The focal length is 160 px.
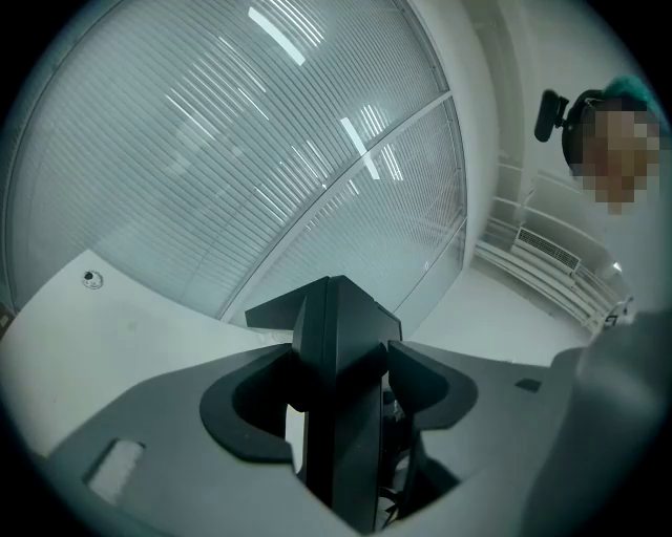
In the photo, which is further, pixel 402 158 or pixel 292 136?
pixel 402 158

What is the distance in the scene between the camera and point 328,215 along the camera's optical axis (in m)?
0.579

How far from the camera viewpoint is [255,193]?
41.9cm

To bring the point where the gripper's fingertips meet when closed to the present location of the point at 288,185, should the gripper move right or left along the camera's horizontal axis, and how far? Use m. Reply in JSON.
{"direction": "left", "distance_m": 0.163}

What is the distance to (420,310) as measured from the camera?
1.652 meters

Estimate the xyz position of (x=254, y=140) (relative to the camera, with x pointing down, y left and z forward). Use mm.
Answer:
(-358, 230, 341)

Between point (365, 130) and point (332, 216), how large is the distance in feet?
1.170

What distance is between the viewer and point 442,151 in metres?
0.717

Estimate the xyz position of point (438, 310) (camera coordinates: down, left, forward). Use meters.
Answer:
(0.596, -1.392, 1.928)

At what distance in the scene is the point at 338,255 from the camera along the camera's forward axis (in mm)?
696

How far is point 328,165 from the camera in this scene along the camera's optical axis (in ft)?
1.593

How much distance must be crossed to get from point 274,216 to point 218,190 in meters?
0.186

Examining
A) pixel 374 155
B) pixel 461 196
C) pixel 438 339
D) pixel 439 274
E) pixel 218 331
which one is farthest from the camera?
pixel 438 339

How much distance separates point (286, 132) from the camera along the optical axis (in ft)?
1.215

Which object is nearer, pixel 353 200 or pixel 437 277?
pixel 353 200

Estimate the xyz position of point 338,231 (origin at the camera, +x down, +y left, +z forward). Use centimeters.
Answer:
(-15.0, -0.6, 63.6)

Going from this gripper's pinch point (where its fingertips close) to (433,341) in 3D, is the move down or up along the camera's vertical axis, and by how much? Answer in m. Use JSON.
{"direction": "down", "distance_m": 0.920}

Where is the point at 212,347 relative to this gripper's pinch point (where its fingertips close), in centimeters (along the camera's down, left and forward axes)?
(19.4, 39.3, 27.5)

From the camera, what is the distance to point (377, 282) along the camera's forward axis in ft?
3.072

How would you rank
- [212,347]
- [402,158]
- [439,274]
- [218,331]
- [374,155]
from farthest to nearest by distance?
[439,274], [402,158], [374,155], [218,331], [212,347]

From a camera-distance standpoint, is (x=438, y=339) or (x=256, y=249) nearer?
(x=256, y=249)

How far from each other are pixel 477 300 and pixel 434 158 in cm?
207.3

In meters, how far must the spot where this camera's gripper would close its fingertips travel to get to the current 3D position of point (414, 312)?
1.693

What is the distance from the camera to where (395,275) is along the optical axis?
1.003 meters

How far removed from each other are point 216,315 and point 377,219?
80.0 centimetres

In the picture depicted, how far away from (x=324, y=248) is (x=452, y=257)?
152.0cm

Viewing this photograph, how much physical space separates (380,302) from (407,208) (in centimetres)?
63.7
